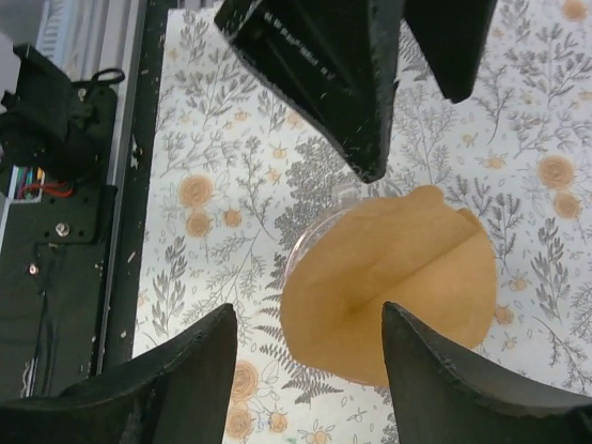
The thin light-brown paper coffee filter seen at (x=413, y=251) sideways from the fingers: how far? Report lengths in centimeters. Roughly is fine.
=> 6 centimeters right
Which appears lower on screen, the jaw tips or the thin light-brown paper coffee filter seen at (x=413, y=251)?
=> the jaw tips
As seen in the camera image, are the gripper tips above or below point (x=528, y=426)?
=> above
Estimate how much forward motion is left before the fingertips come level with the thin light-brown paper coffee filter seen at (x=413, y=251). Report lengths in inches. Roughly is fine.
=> around 3 inches
